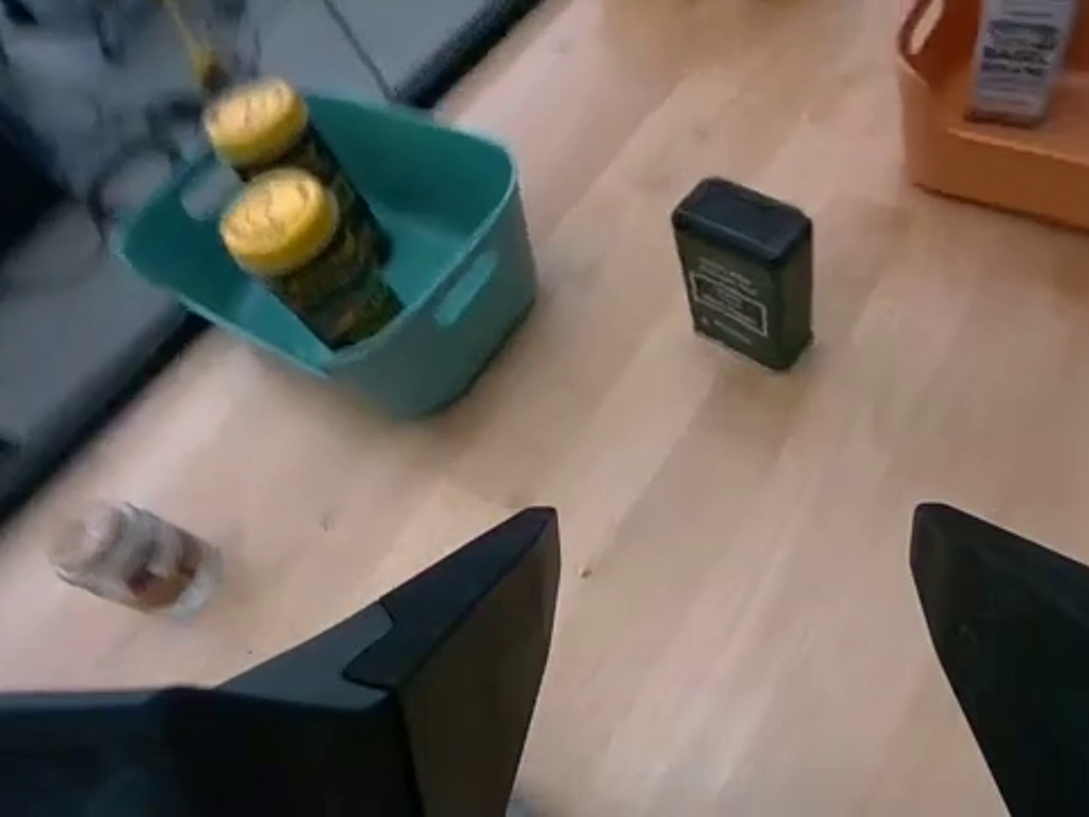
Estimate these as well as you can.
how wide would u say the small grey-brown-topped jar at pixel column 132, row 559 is 4.0 centimeters or so.
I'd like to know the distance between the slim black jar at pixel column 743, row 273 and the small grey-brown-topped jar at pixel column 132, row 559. Estimated: 29.8 centimeters.
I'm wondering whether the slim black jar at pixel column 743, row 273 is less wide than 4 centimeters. nope
